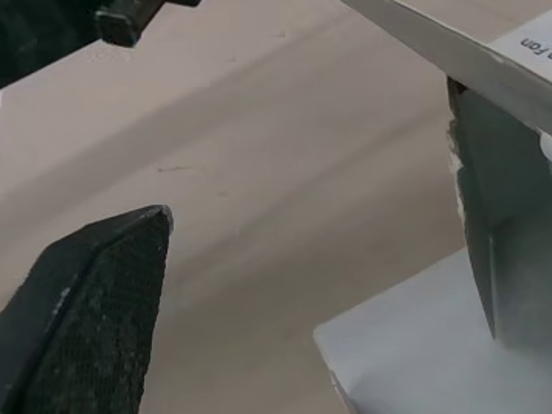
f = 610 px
How far from the camera would you say pixel (186, 93) is? 45.0 centimetres
the depth at pixel (81, 207)? 38.5 centimetres
Under 15 centimetres from the camera, pixel (512, 262)? No
depth from camera for pixel (489, 256) 22.7 centimetres
I want to know how far pixel (290, 22) is from the camera. 47.8 centimetres
